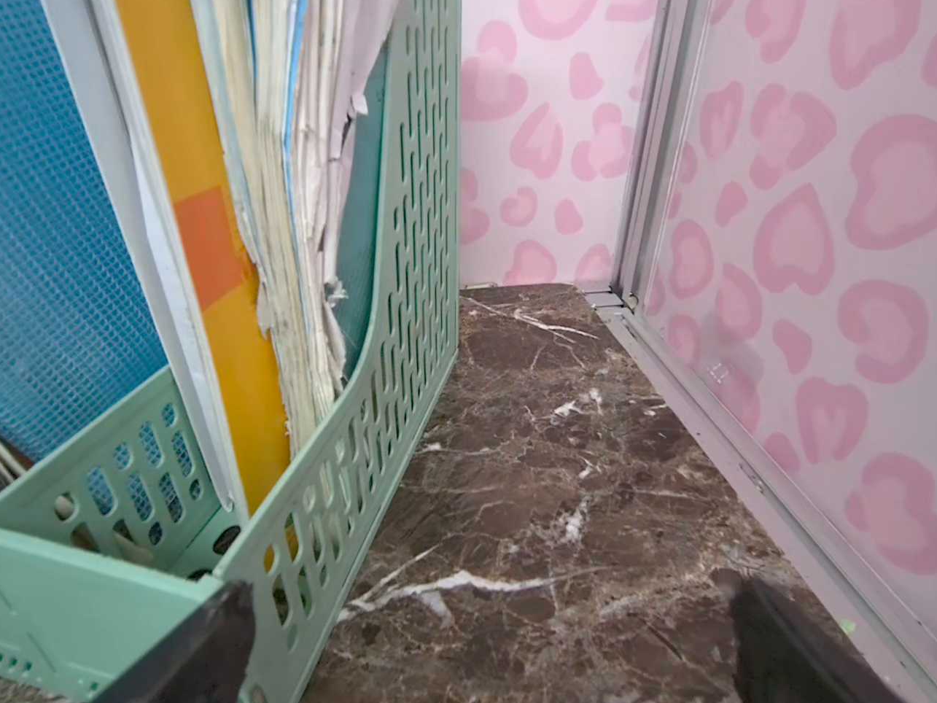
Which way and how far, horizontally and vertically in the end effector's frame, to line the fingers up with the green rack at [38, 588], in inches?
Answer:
5.6 left, then 1.9 down
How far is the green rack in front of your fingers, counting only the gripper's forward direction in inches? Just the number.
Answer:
1.5
